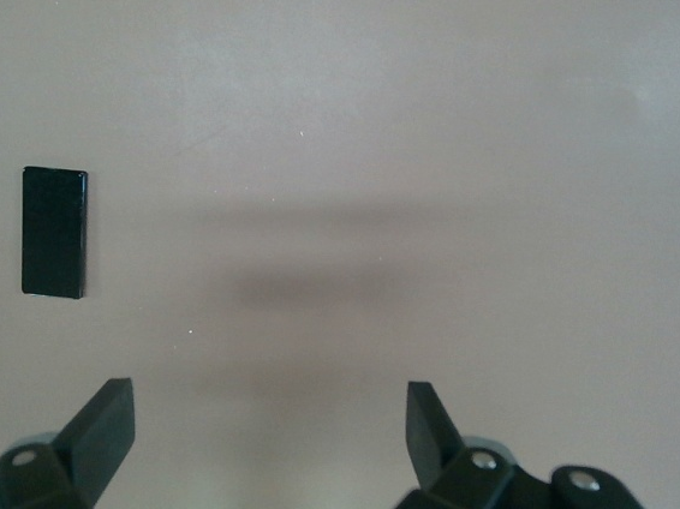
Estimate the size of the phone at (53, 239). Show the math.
Real span ≈ 15.7 cm
Endpoints: (52, 295), (55, 168)
Span in pixels = √((55 − 52)² + (295 − 168)²) = 127 px
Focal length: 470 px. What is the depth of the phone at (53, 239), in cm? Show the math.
Depth = focal length × real span / span in pixels = 470 × 15.7 / 127 = 58.1 cm
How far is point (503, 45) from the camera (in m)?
0.535
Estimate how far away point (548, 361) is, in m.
0.608
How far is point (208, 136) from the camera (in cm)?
54.4
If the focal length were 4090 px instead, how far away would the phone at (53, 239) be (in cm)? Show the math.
Depth = focal length × real span / span in pixels = 4090 × 15.7 / 127 = 505.6 cm
